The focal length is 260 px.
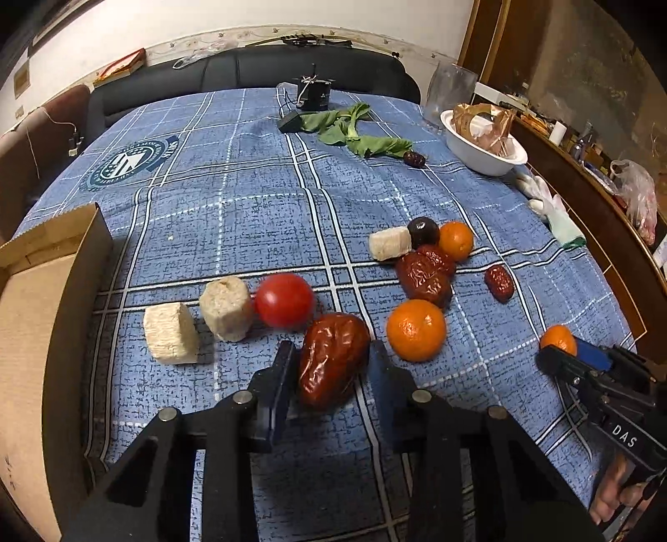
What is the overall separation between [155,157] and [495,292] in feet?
1.279

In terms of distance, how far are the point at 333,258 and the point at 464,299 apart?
0.324 feet

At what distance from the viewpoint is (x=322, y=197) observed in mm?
200

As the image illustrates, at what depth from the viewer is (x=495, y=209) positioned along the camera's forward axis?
246 mm

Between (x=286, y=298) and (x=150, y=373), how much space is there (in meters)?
0.089

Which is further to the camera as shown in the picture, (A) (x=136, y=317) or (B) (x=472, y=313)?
(B) (x=472, y=313)

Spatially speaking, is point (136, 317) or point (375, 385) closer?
point (375, 385)

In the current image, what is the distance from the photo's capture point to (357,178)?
229 mm

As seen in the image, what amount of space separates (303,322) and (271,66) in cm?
126.1

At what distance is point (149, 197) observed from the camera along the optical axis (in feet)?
0.573

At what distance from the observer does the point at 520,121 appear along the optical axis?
56.6 cm

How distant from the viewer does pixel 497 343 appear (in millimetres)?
148

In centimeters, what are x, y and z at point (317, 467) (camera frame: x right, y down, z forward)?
(-0.7, 8.6, 9.5)

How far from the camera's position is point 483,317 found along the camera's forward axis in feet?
0.524

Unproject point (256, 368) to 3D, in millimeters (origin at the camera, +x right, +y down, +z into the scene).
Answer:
(-39, 45, 122)

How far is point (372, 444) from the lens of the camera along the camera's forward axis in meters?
0.104

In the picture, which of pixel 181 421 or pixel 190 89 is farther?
pixel 190 89
